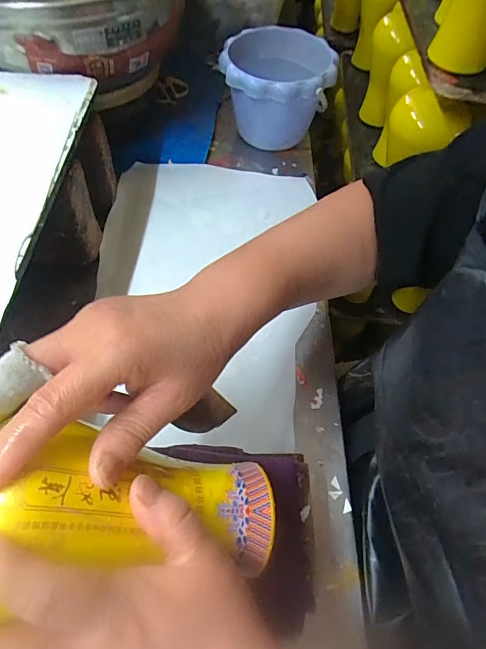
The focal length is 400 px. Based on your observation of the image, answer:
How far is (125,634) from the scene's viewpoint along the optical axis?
0.18 meters

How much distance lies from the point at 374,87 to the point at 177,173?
17.69 inches

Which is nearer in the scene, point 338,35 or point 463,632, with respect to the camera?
point 463,632

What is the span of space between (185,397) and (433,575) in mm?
188

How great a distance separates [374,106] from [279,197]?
433mm

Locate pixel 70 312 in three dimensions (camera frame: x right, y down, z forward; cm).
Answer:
(-18.9, -1.3, 44.1)

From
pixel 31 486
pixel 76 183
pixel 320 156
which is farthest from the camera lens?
pixel 320 156

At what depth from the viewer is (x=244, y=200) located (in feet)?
1.84

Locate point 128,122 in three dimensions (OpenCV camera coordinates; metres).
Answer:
(-0.163, -0.286, 0.571)

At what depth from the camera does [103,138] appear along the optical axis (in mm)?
456

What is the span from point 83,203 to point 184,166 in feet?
0.69

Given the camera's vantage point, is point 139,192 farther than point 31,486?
Yes

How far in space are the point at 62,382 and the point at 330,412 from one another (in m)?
0.28

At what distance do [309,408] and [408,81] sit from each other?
542 mm

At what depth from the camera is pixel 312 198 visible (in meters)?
0.55

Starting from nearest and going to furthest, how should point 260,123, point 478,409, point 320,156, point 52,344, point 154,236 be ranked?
point 52,344 < point 478,409 < point 154,236 < point 260,123 < point 320,156

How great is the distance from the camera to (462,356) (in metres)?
0.23

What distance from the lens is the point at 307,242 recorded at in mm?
299

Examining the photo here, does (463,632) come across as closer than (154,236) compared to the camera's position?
Yes

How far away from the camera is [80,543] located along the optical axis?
18.6 centimetres

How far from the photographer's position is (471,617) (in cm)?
22.3

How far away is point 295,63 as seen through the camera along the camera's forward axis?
631 millimetres

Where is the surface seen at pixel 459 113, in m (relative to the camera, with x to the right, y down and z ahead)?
(0.282, -0.274, 0.524)
